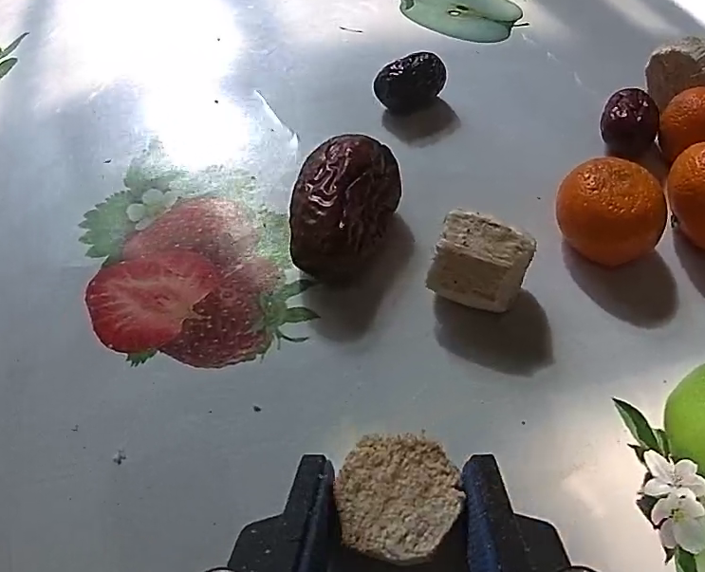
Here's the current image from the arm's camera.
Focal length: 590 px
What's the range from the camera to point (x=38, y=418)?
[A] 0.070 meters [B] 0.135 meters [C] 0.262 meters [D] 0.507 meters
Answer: [B] 0.135 meters
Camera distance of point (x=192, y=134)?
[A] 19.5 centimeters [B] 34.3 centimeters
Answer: [A] 19.5 centimeters
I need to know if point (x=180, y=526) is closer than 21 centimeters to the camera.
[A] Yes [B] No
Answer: [A] Yes
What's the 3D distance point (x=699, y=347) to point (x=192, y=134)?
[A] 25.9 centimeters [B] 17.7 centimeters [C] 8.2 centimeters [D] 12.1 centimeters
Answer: [B] 17.7 centimeters
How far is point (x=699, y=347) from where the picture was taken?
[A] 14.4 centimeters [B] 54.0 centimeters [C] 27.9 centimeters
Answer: [A] 14.4 centimeters
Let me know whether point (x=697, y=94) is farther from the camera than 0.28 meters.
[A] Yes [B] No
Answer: [B] No
